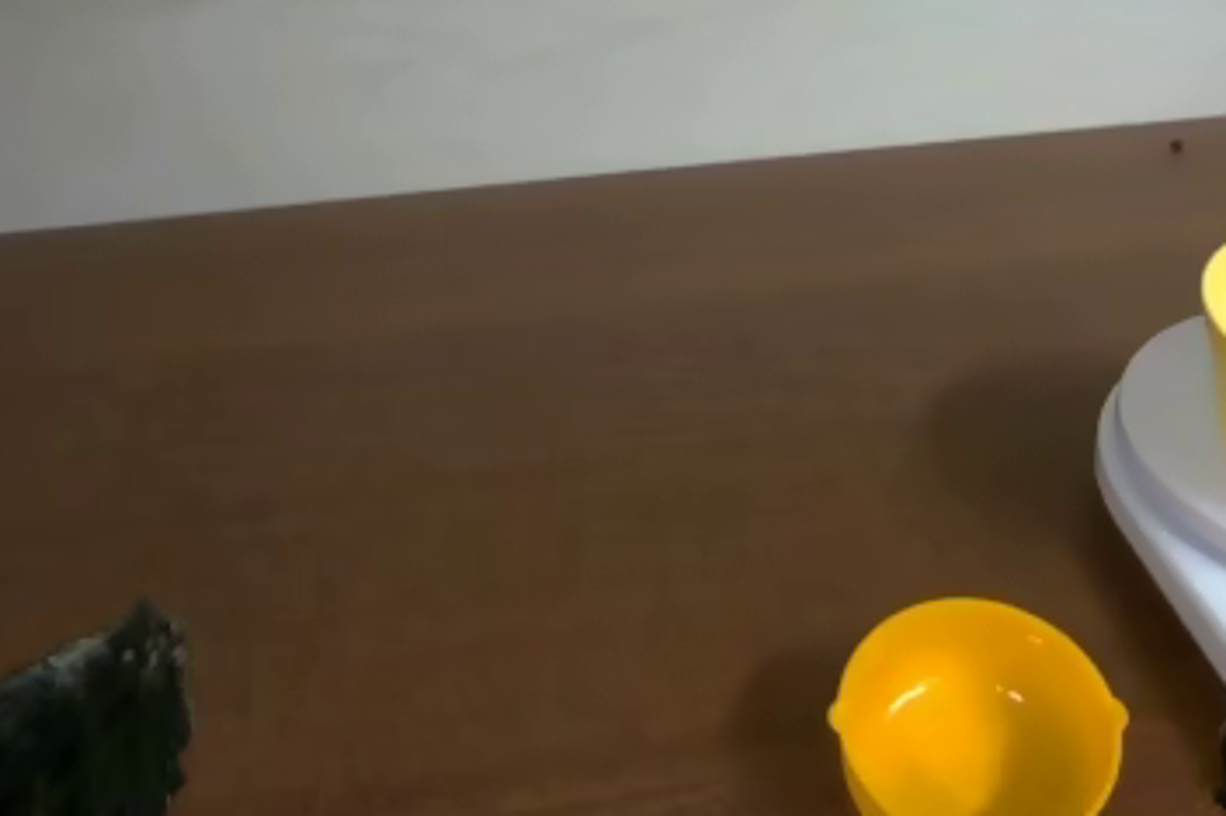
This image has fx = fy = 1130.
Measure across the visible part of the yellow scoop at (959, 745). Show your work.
Physical span ≈ 6.2 cm
Opposite edges: (841, 684), (1094, 814)
Span in pixels = √((1094 − 841)² + (814 − 684)²) = 284 px
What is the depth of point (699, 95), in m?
0.61
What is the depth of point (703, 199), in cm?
59.5
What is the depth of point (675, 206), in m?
0.59
